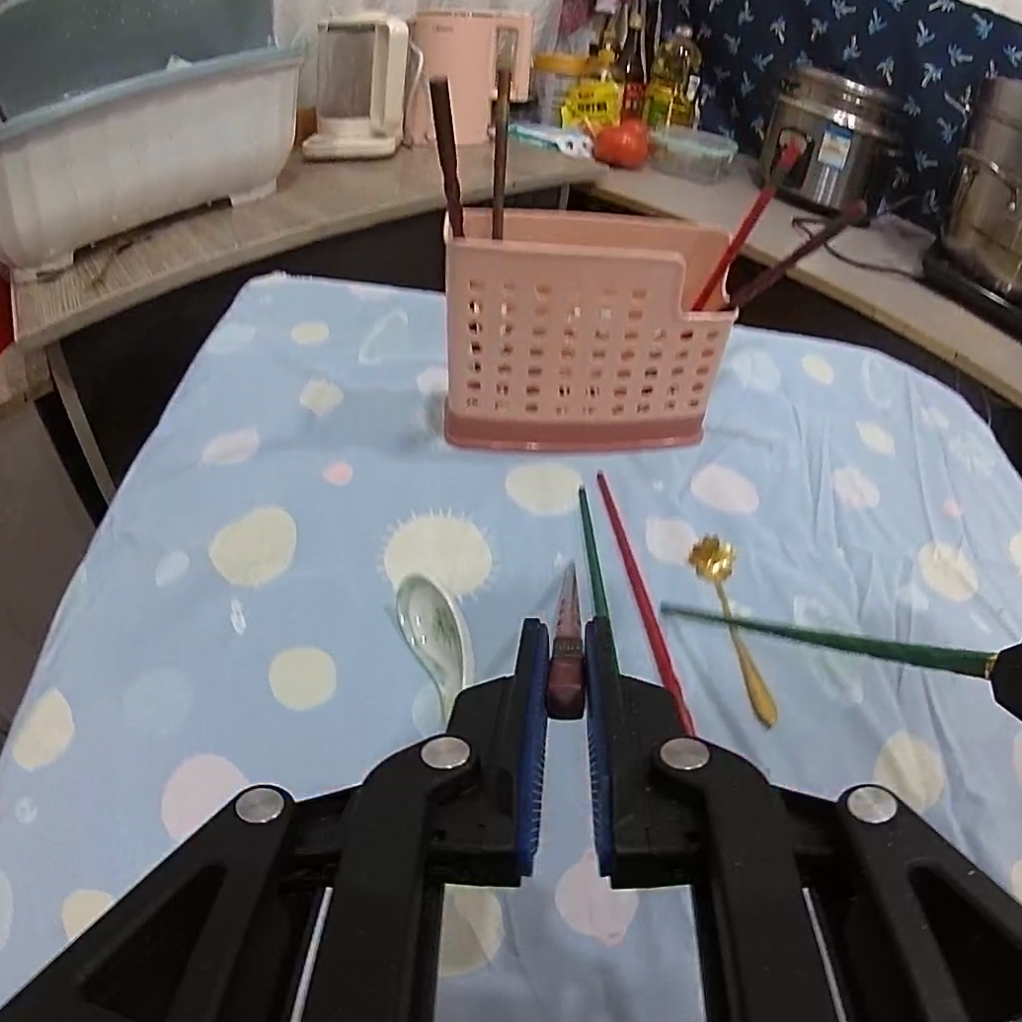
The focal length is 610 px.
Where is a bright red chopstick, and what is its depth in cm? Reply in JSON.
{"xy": [637, 581], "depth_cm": 33.4}
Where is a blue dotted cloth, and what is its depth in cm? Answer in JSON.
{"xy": [102, 626], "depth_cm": 25.1}
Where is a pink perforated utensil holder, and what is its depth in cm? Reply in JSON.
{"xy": [575, 351], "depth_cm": 36.7}
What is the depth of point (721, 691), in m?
0.29
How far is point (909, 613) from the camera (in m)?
0.33
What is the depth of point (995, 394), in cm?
62.4
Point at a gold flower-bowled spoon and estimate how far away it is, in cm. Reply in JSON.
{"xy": [713, 559], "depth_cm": 34.5}
